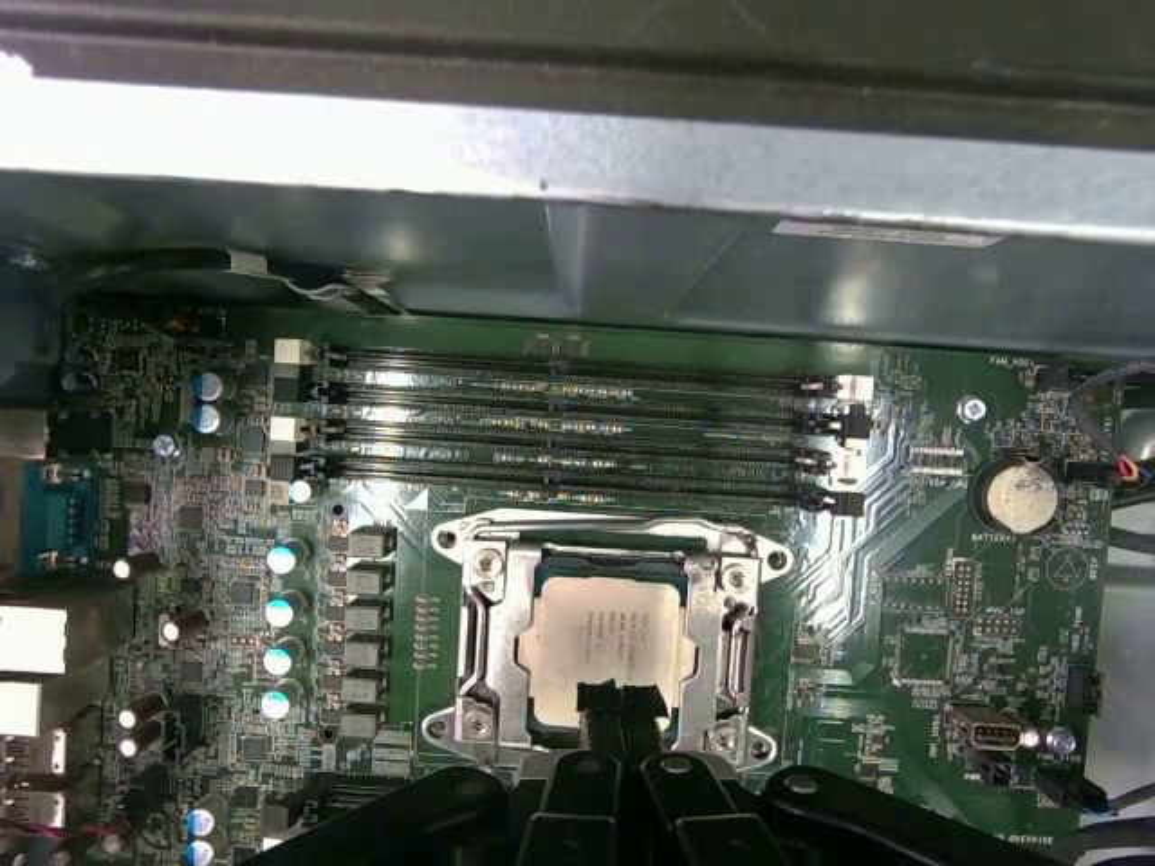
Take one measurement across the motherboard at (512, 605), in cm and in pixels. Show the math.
Real span ≈ 31.0 cm
Edges: (18, 574), (1095, 642)
Span in the image = √((1095 − 18)² + (642 − 574)²) = 1079 px
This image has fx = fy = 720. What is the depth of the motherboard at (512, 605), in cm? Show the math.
Depth = focal length × real span ÷ span in the image = 720 × 31.0 ÷ 1079 = 20.7 cm
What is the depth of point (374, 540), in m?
0.20
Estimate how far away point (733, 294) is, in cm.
15.1
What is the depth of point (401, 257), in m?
0.15
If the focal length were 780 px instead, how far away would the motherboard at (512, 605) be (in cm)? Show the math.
Depth = focal length × real span ÷ span in the image = 780 × 31.0 ÷ 1079 = 22.4 cm
